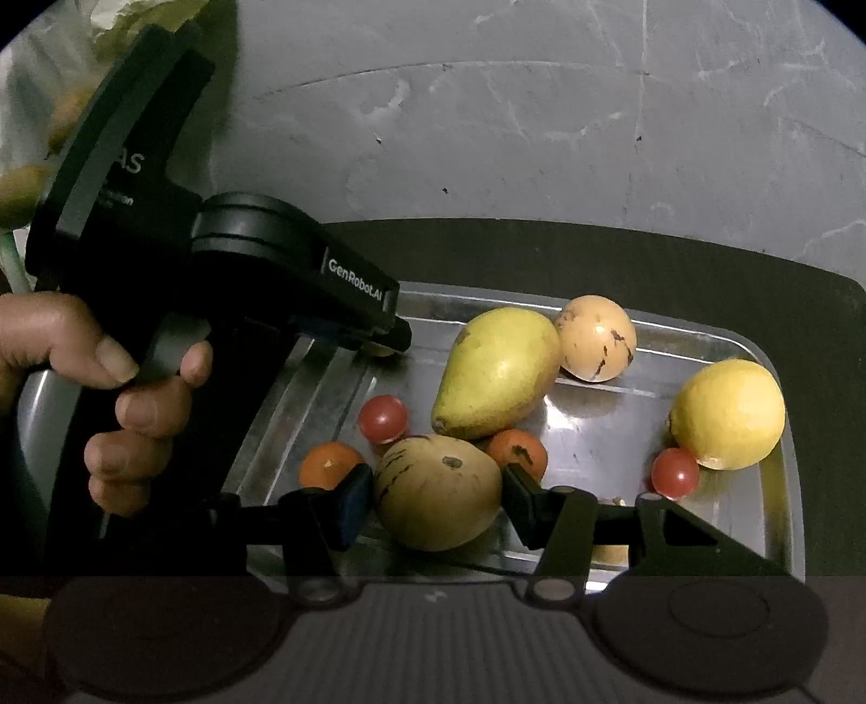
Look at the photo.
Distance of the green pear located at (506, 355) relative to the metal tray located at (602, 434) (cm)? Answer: 7.6 cm
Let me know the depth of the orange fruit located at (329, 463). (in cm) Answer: 18.4 cm
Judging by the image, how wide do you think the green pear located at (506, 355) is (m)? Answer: 0.051 m
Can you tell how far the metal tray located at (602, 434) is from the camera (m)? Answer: 0.205 m
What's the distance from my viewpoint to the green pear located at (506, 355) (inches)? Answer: 7.2 in
